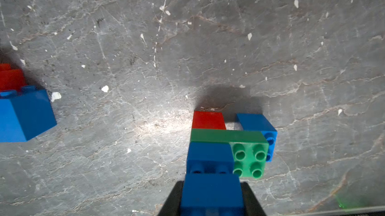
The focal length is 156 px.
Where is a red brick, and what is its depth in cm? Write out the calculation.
Position in the image: (206, 120)
Edges: (192, 119), (223, 120)
Size in pixels = √((223 - 192)² + (120 - 119)²) = 31 px
True size ≈ 3.1 cm
Distance from the camera = focal length · true size / size in pixels = 156 · 3.1 / 31 = 15.6 cm
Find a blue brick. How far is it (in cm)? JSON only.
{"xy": [212, 200], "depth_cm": 7.3}
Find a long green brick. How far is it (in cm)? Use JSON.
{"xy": [249, 158], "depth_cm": 12.3}
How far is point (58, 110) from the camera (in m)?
0.17
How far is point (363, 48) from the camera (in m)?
0.16
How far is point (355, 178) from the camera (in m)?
0.22
